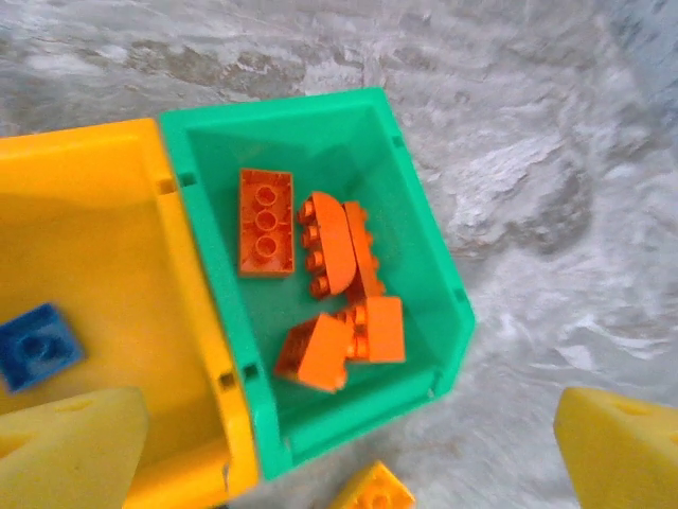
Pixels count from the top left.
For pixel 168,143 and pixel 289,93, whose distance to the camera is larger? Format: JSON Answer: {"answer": "pixel 289,93"}
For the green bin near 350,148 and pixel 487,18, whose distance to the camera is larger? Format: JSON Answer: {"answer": "pixel 487,18"}
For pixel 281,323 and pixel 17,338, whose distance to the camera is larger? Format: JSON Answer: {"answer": "pixel 281,323"}
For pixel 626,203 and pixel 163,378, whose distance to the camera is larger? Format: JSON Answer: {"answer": "pixel 626,203"}
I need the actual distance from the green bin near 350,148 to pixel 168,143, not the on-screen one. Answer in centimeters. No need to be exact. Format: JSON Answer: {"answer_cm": 12}
